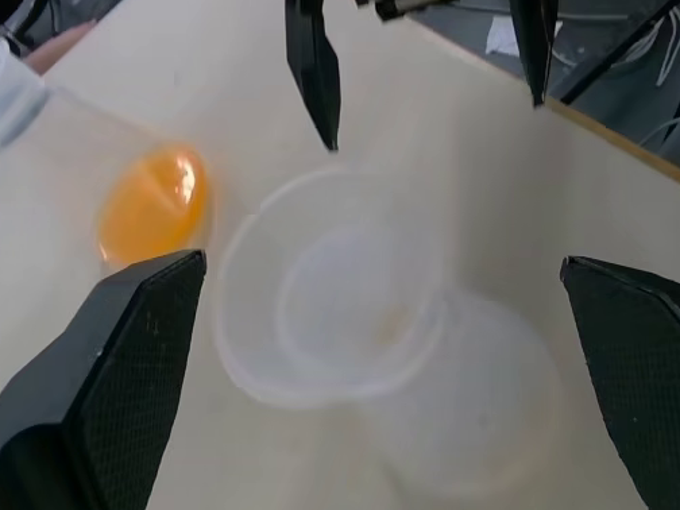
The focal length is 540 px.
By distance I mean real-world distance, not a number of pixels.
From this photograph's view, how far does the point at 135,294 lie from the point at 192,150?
383mm

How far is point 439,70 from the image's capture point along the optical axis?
355 millimetres

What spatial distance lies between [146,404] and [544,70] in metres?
0.18

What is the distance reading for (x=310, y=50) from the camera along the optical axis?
0.21 metres

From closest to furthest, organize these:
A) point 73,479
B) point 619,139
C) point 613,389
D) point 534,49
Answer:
point 73,479 < point 613,389 < point 534,49 < point 619,139

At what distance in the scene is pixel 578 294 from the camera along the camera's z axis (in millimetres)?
100

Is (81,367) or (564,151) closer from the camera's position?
(81,367)

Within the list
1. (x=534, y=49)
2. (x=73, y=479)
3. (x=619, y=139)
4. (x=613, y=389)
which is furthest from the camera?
(x=619, y=139)

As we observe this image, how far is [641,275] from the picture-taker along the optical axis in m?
0.08

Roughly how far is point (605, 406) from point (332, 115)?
16.4 cm

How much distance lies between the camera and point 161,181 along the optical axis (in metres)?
0.42

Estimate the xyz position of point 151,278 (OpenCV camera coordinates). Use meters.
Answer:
(-0.028, 0.003, 0.079)

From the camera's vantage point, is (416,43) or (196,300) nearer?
(196,300)

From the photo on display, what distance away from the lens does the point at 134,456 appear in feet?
0.23

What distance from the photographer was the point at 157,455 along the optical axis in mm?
76

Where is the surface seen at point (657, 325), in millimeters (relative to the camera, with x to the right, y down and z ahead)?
(44, 10, 73)

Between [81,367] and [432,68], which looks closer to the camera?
[81,367]

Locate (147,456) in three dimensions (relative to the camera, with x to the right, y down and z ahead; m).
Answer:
(-0.026, 0.027, 0.073)

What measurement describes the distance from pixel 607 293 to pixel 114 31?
0.67m

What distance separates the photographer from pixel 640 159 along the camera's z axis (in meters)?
0.27

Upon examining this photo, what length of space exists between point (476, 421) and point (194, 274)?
0.18 m

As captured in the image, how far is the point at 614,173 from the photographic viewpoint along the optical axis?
10.76 inches
